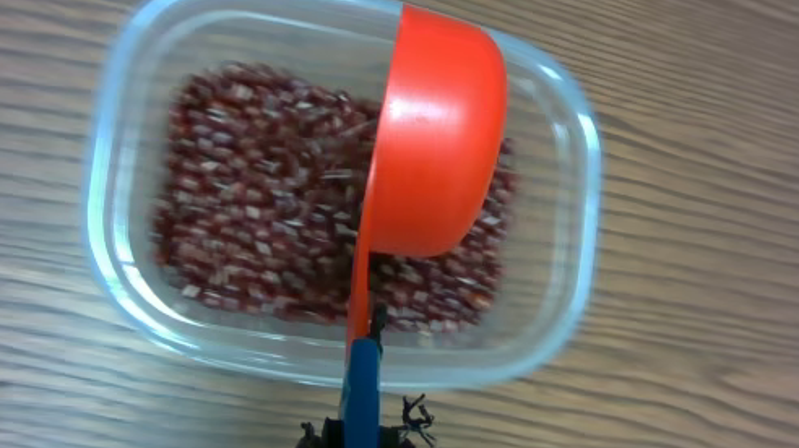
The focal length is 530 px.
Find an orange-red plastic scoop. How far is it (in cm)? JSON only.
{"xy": [444, 112], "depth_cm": 12.7}
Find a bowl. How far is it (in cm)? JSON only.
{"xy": [314, 30], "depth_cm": 16.7}
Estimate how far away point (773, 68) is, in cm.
29.9
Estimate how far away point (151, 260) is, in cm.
17.3
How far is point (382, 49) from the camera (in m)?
0.177
